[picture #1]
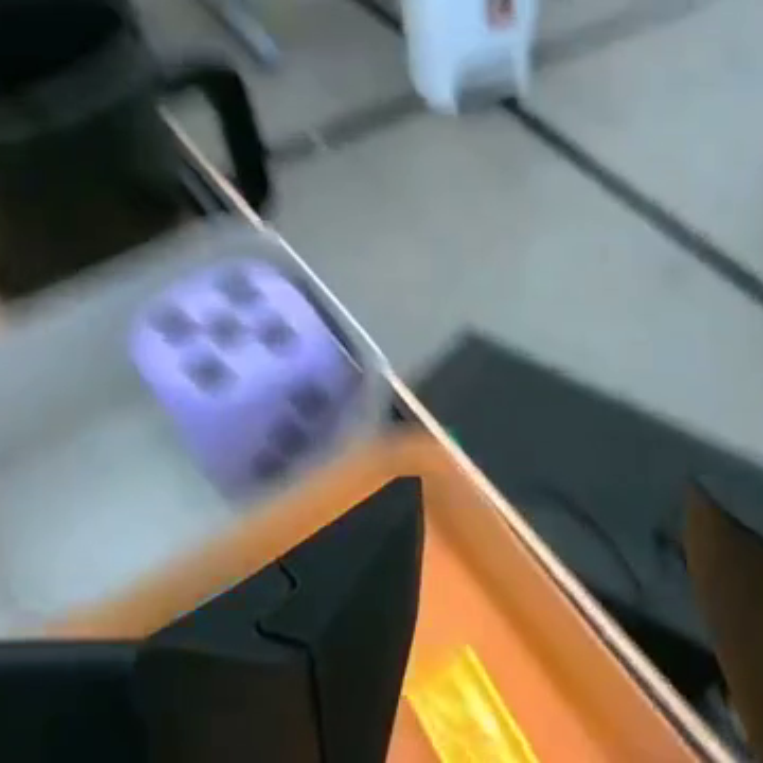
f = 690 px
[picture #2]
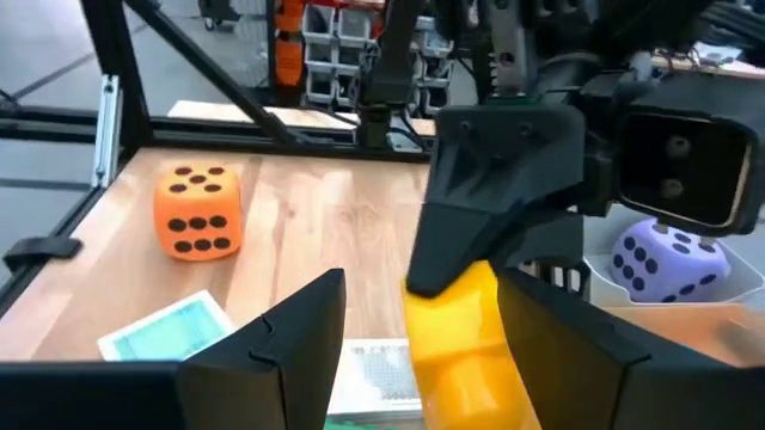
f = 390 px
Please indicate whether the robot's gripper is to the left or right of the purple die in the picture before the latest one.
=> right
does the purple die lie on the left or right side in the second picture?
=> right
